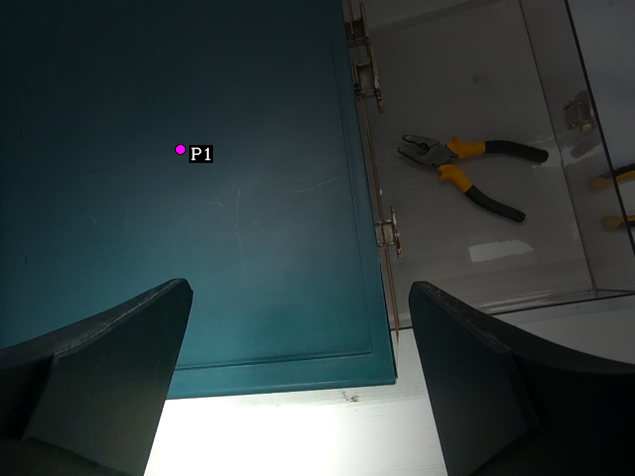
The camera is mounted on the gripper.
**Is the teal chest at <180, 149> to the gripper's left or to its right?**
Left.

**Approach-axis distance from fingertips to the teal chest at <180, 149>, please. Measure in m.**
0.091 m.

